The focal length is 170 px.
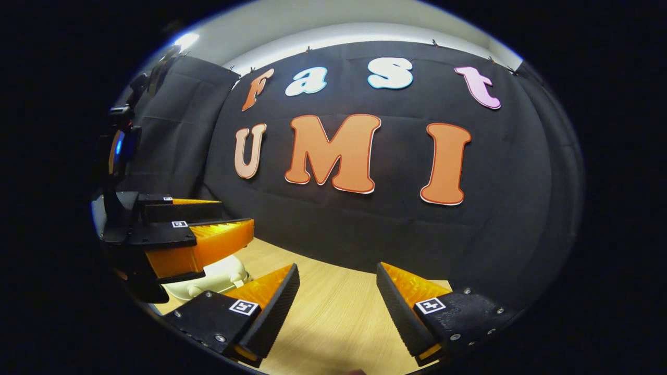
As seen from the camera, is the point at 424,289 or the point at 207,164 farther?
the point at 207,164

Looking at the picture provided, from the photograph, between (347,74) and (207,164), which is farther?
(207,164)

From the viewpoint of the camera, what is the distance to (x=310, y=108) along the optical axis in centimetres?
61.1

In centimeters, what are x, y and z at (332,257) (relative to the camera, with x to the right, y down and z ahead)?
(-1.9, 31.2, 66.1)

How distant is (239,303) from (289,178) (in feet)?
2.047

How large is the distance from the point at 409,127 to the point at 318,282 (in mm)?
695

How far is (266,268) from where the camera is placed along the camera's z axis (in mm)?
566

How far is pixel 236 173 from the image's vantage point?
2.621 ft

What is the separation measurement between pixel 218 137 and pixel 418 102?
3.926ft

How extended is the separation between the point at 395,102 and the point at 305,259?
2.671ft

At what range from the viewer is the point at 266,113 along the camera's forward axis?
27.99 inches

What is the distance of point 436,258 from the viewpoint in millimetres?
493

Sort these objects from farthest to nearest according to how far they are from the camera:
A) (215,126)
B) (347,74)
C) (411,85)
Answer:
(215,126) → (347,74) → (411,85)

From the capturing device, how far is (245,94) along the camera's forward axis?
2.664ft

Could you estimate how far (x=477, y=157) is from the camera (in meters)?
0.397

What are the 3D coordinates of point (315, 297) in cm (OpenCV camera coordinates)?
(-7.1, 38.7, 44.3)

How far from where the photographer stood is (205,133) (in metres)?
0.852
